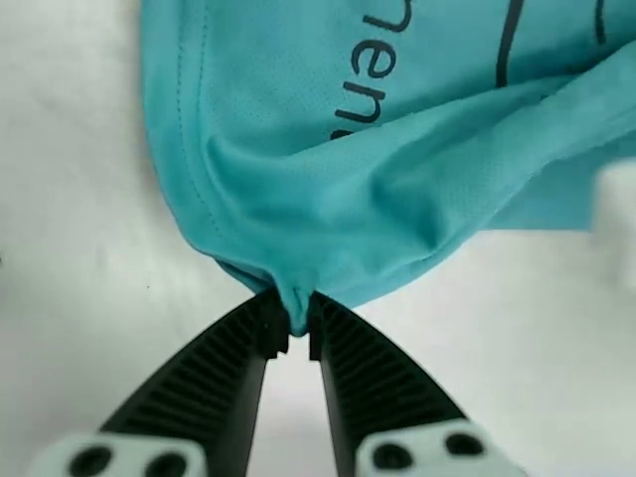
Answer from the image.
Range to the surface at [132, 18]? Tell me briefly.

13.7 centimetres, roughly.

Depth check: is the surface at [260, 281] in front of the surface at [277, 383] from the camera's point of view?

yes

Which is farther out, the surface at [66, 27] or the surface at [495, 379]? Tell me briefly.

The surface at [495, 379] is the farther one.

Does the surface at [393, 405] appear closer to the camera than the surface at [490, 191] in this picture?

yes

